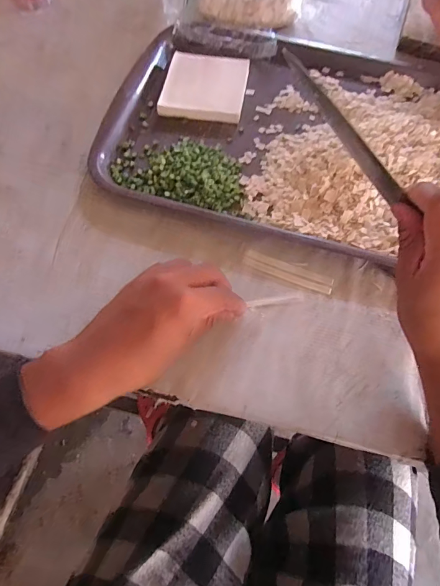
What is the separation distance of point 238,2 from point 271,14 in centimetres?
4.7

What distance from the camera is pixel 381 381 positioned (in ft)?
1.086

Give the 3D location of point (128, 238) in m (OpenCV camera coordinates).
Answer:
(-0.095, -0.055, 0.417)

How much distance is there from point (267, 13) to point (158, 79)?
0.184 m

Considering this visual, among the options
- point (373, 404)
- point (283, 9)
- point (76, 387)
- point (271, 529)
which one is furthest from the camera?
point (283, 9)

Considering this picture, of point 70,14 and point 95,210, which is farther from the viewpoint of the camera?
point 70,14

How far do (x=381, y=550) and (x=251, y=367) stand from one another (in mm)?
255

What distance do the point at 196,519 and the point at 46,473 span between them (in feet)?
2.859

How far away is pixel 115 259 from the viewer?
409 mm

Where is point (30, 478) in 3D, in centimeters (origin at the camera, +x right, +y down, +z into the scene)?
(-52.7, 53.0, 107.8)

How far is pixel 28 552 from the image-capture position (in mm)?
1040

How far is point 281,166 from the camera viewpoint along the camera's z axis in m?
0.434

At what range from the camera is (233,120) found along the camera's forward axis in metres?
0.472

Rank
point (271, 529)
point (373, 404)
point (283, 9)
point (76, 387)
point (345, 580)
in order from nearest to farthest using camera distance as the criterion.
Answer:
point (76, 387)
point (373, 404)
point (345, 580)
point (271, 529)
point (283, 9)

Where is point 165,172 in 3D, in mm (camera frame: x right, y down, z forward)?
(-57, -131, 435)

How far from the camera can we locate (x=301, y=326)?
1.186 feet

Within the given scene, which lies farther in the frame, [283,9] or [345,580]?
[283,9]

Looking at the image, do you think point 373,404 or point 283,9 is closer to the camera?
point 373,404

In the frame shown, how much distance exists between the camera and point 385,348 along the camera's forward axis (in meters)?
0.346

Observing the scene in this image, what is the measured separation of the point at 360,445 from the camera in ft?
1.013

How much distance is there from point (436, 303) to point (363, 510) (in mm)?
270

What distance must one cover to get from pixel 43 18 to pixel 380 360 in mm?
641

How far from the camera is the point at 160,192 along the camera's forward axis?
42.9 cm
